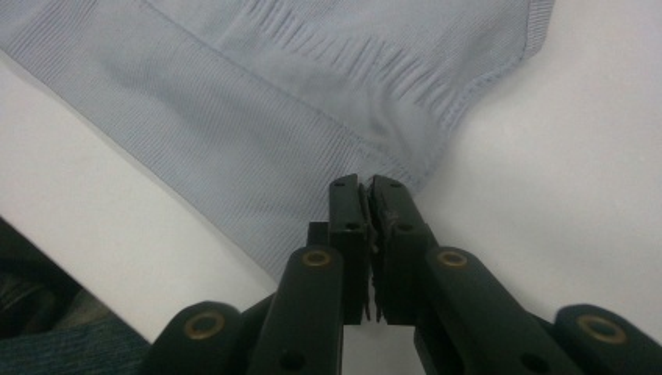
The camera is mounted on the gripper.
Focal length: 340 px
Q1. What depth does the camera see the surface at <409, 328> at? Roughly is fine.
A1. Maybe 12 cm.

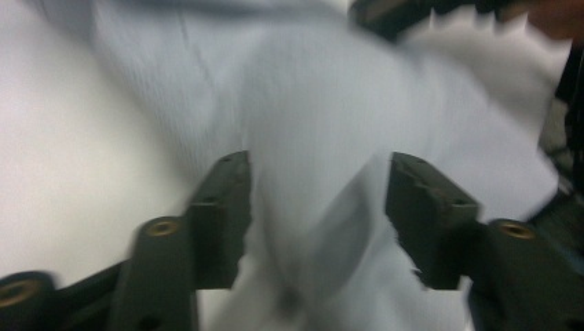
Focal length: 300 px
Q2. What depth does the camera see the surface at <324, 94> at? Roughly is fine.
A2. Maybe 13 cm.

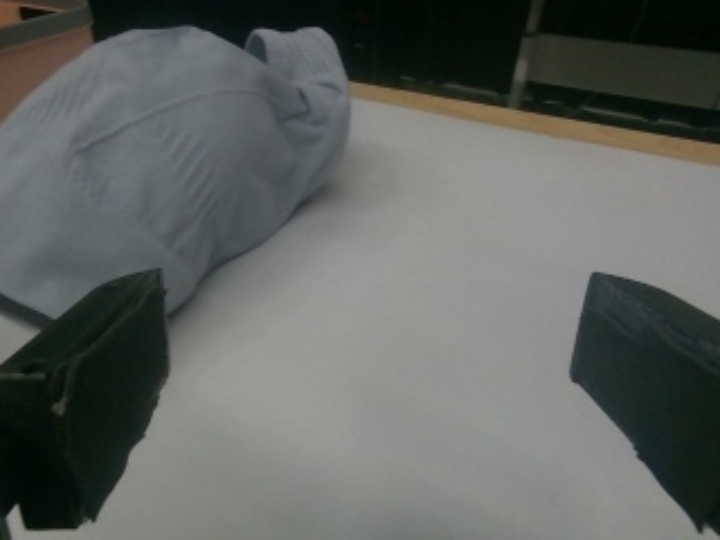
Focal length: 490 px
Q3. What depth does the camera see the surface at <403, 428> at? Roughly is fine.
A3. Maybe 20 cm.

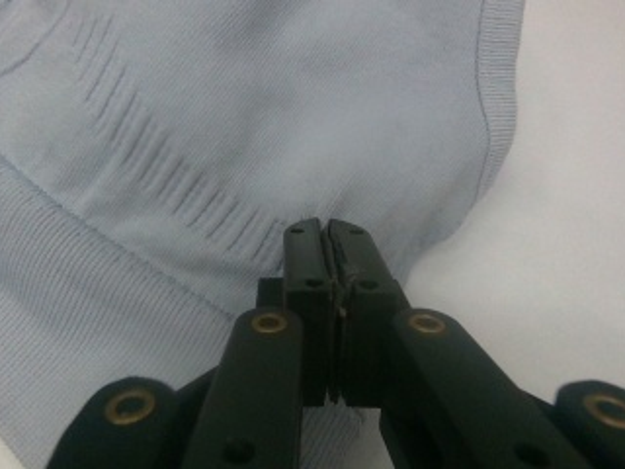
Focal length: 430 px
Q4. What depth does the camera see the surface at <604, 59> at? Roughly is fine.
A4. Maybe 20 cm.

